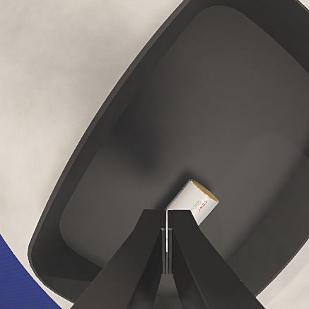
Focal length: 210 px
[request] Approach-axis distance from fingertips to the battery, please.
[reply] 3.8 cm
[request] What lateral offset separates the battery from the gripper's fingertips?
[reply] right by 1.7 cm
